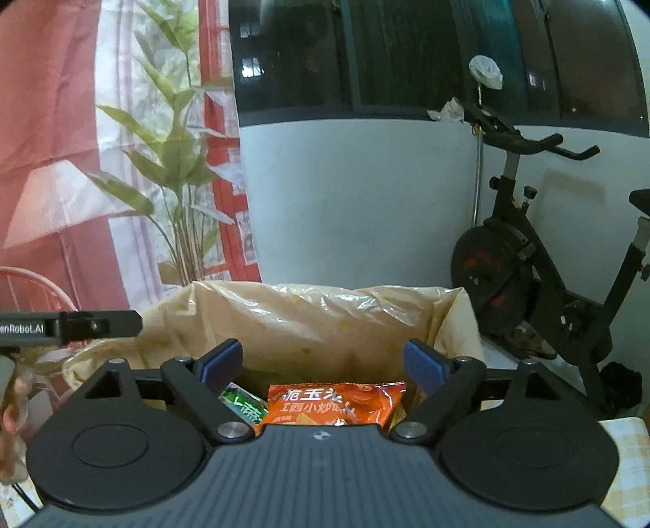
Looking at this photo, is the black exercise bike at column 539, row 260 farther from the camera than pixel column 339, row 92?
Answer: No.
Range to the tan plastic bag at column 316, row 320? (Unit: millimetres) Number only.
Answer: 289
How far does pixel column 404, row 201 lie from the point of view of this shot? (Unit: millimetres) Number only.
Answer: 1257
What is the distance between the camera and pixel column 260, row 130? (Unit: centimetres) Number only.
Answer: 97.5
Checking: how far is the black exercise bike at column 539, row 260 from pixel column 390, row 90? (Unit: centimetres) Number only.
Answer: 99.4
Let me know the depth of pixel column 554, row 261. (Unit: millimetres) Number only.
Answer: 1035
